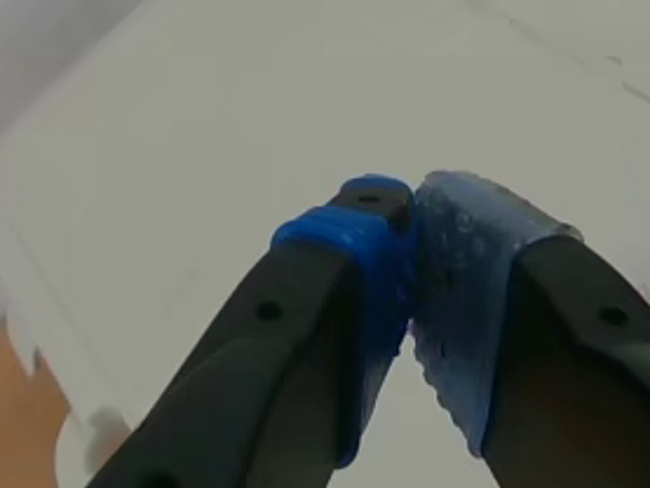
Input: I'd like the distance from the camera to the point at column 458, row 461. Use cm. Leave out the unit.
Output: 33.8
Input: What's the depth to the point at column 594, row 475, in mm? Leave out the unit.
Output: 84
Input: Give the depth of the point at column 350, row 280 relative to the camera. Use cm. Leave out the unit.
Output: 10.2
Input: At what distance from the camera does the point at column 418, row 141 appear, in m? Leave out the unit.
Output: 0.419
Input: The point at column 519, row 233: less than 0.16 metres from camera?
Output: yep
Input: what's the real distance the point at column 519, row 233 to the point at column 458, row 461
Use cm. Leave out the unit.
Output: 25.3
